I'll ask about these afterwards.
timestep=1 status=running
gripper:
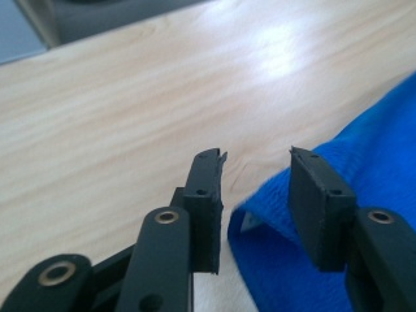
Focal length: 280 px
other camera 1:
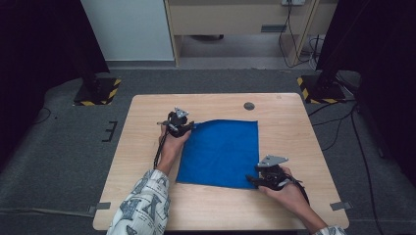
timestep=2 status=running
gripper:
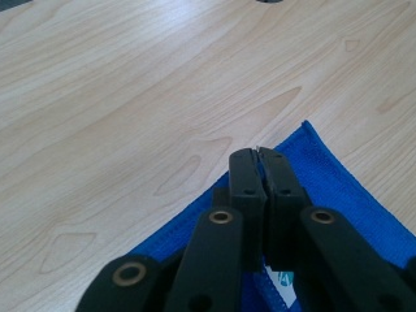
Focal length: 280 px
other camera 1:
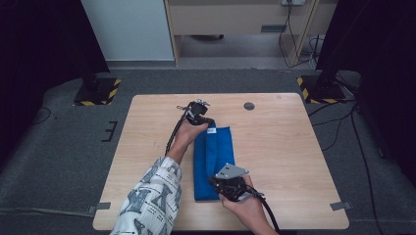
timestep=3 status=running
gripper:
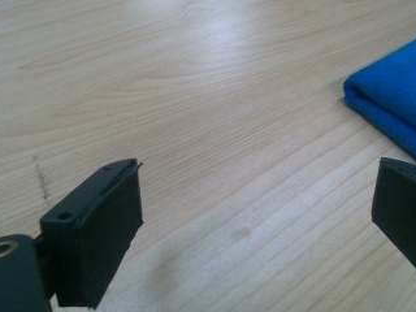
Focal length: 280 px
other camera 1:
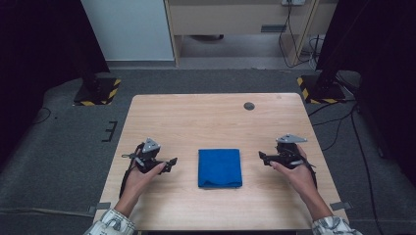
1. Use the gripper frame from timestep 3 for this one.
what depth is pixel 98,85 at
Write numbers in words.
nineteen centimetres
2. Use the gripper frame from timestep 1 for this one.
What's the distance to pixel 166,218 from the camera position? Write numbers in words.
seven centimetres
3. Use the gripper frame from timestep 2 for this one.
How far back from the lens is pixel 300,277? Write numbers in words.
seven centimetres
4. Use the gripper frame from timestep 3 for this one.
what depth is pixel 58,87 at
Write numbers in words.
nineteen centimetres
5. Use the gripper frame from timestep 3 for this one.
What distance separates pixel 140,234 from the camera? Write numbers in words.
fourteen centimetres
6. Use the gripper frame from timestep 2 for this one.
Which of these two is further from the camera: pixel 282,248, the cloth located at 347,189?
the cloth located at 347,189
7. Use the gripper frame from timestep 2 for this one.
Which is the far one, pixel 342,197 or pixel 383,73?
pixel 383,73
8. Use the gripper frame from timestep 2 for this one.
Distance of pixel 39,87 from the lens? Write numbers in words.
twenty centimetres
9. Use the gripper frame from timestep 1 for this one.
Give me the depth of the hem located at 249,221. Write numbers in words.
twelve centimetres
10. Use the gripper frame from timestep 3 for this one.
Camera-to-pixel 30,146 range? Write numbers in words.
seventeen centimetres
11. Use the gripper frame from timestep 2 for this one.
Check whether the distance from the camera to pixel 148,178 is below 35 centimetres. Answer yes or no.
yes
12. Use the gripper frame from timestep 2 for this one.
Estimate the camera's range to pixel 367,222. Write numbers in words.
seventeen centimetres
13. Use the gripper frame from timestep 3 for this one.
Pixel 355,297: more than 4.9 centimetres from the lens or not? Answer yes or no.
yes
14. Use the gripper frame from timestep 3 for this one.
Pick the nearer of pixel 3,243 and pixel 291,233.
pixel 3,243
